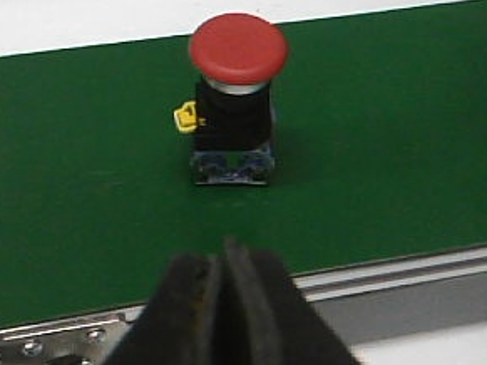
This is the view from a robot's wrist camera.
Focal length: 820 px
The physical width of the red button comes out to 1.4 inches.
